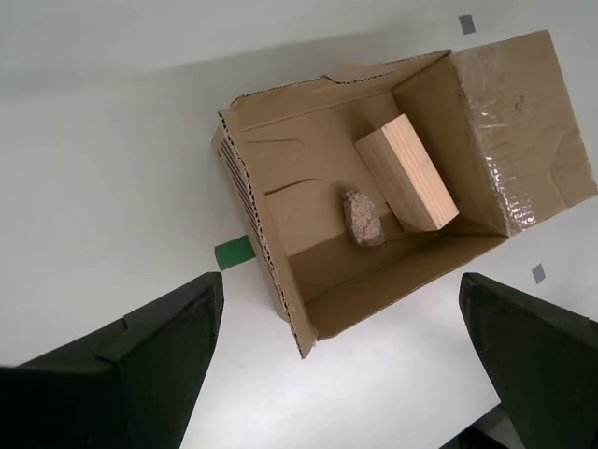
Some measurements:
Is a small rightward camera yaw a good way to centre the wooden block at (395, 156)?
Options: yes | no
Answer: yes
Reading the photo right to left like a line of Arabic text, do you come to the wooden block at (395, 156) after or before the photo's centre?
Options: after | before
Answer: before
